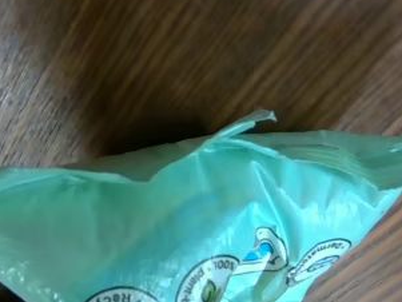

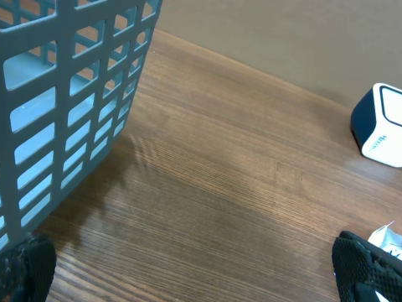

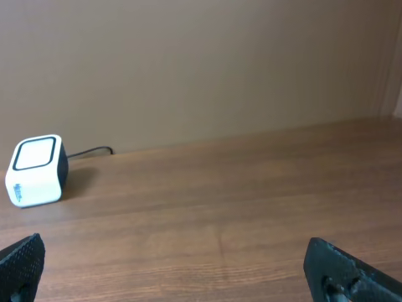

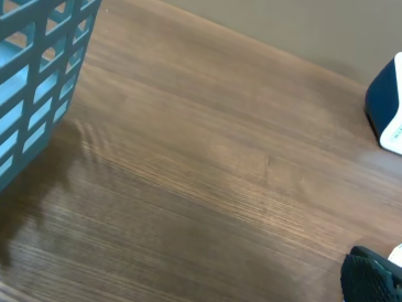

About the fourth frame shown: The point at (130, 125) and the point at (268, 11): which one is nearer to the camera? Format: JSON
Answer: {"answer": "point at (130, 125)"}
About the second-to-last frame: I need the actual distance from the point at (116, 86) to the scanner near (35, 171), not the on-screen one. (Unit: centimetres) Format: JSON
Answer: {"answer_cm": 23}
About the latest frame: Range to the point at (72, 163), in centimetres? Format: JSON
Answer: {"answer_cm": 28}
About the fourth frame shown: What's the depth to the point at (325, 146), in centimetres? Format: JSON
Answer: {"answer_cm": 44}
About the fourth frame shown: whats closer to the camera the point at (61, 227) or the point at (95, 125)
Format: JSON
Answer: {"answer": "point at (61, 227)"}
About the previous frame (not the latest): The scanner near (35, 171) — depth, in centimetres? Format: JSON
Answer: {"answer_cm": 44}
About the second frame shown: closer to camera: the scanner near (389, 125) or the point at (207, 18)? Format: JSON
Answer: {"answer": "scanner near (389, 125)"}
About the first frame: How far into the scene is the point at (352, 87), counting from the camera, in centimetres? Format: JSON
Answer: {"answer_cm": 9}
